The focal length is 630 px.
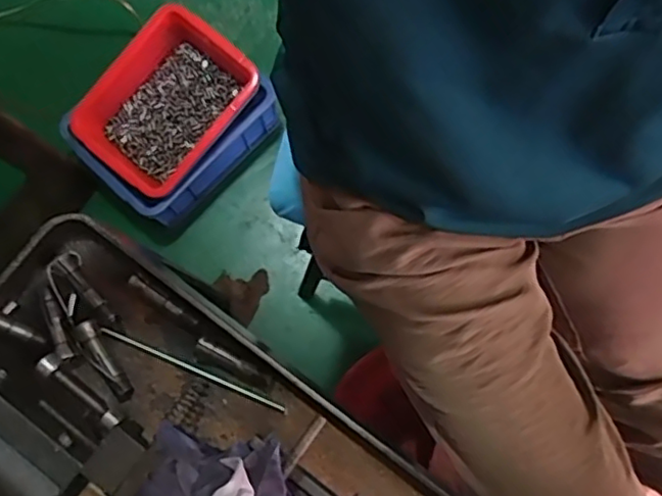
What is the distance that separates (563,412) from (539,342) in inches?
2.00

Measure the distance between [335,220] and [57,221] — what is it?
29.9 centimetres

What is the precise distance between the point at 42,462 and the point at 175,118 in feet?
2.99

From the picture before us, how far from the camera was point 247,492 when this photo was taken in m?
0.35

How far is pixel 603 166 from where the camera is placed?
0.36 meters

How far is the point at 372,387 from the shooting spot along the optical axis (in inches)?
35.08

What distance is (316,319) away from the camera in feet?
4.25

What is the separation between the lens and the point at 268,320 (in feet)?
4.20

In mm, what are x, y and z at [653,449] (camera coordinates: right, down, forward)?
(312, 195, 610)

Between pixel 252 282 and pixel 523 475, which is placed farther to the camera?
pixel 252 282

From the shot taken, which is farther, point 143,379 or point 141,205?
point 141,205

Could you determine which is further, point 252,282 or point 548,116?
point 252,282

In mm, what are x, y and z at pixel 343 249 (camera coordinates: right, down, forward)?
(9, 1, 457)

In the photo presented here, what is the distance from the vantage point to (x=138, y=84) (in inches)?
49.15

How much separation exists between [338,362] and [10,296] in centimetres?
75.7

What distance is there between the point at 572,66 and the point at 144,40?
1.06m

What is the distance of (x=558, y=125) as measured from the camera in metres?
0.33

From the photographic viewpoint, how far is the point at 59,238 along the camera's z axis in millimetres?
607

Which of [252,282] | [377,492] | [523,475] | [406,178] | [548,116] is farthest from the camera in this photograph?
[252,282]

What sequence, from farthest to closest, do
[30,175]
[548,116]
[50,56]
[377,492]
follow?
[50,56] → [30,175] → [377,492] → [548,116]

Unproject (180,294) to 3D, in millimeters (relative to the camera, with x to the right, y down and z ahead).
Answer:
(-142, 44, 595)

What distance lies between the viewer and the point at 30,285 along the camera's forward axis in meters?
0.62

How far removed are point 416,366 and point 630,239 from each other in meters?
0.20
